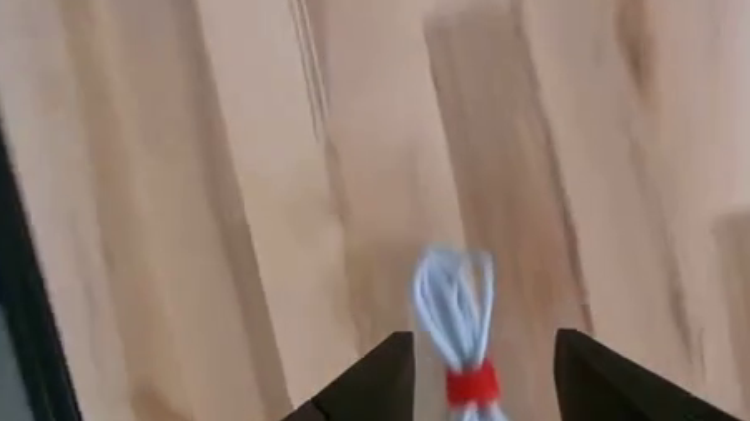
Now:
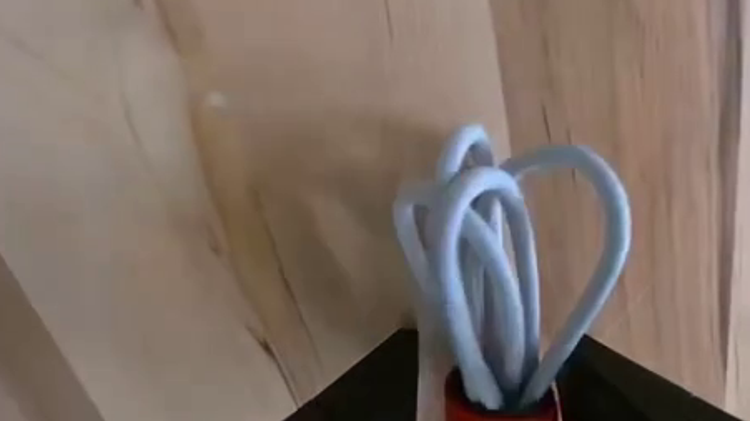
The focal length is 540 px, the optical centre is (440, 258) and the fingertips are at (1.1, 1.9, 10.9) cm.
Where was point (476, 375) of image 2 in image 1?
[446, 357]
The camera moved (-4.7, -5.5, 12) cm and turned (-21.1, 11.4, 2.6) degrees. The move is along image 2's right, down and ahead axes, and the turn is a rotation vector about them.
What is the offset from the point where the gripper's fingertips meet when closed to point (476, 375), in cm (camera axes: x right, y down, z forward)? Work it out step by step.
Same point in image 1: (446, 357)
Lens distortion: small
Corrected for the turn = (446, 357) rotated by (21.1, -11.4, -2.6) degrees = (336, 157)
Parallax in y = 157 - 375 = -218 px
Pixels from centre = 157 - 258 = -101 px
Depth = (focal length · move down - pixels from centre · move ahead) / parallax = (540 · (-5.5) - (-101) · 12) / (-218) = (-2970 - (-1212)) / (-218) = -1758 / (-218) = 8.1 cm
Right of the camera = (x - centre x) · depth / focal length = (476 - 440) · 8.1 / 540 = 0.5 cm
Down from the camera = (y - centre y) · depth / focal length = (375 - 258) · 8.1 / 540 = 1.8 cm
From the fingertips = (right, down, depth) - fingertips = (0.5, 1.8, 8.1) - (1.1, 1.9, 10.9) = (-0.6, -0.1, -2.8) cm
Between the fingers? maybe
